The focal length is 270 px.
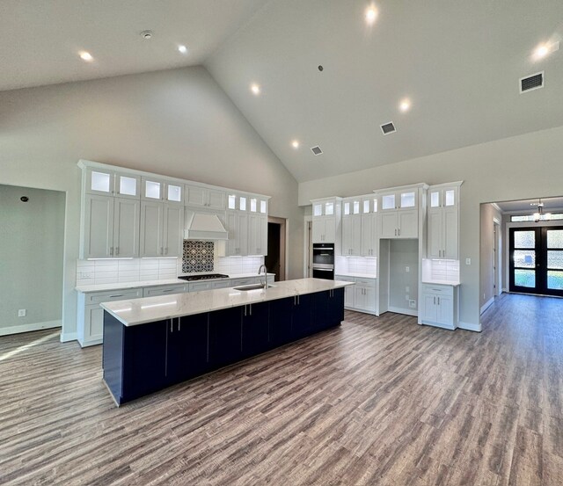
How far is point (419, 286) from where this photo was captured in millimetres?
5645

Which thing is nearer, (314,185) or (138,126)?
(138,126)

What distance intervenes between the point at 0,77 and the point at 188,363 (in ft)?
14.4

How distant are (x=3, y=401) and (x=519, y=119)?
7939mm

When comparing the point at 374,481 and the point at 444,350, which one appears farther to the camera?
the point at 444,350

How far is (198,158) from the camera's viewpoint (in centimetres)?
609

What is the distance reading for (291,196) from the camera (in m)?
8.38

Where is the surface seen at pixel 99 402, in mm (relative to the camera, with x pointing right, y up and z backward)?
(-1798, -1576, -2668)

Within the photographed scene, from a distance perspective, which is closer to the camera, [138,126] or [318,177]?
[138,126]

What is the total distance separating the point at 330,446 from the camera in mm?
2121

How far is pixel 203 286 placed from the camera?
5457 mm

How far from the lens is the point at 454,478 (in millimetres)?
1844

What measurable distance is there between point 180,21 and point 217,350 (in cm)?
460

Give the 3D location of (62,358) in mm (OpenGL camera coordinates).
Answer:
(-2997, -1580, -3695)

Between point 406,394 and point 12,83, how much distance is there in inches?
253

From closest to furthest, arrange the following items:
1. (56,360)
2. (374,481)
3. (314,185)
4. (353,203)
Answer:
(374,481) → (56,360) → (353,203) → (314,185)

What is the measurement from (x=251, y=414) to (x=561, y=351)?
4.90 m

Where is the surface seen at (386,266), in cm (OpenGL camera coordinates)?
(258, -58, -662)

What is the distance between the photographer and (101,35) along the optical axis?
3432mm

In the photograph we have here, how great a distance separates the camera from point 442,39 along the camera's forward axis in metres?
3.94

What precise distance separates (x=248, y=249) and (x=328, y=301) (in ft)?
8.42

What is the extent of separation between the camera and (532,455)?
2.08m

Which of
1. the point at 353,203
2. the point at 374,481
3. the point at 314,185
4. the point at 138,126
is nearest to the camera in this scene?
the point at 374,481
